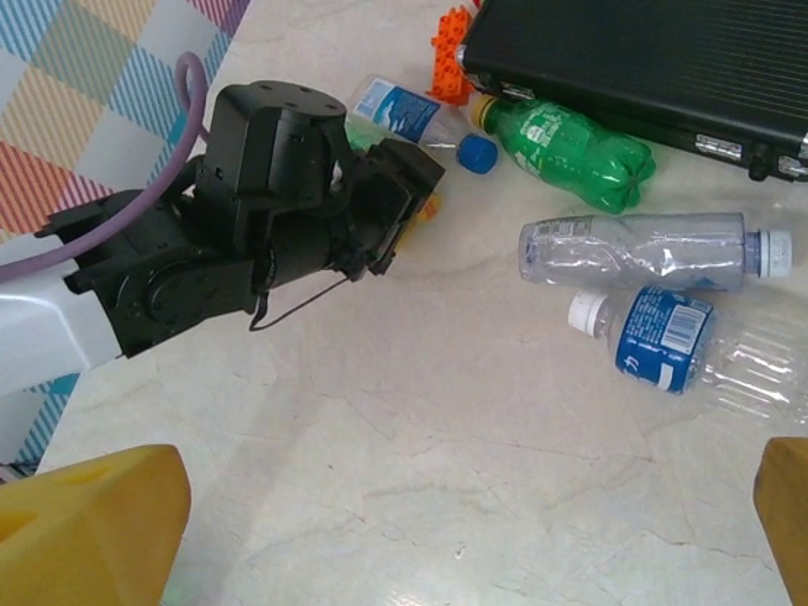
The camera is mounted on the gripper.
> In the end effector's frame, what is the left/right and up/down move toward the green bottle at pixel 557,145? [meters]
Right 0.070 m / down 0.043 m
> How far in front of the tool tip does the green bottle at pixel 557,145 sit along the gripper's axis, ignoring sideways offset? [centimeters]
36.0 cm
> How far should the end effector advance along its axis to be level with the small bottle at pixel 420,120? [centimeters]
43.1 cm
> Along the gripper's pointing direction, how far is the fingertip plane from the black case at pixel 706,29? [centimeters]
36.8 cm
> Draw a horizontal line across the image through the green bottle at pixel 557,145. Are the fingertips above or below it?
Below
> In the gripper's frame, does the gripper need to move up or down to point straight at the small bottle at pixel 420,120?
Down
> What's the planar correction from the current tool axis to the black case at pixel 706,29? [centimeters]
Right 17.1 cm / up 3.9 cm
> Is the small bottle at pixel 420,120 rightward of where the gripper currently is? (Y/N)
N
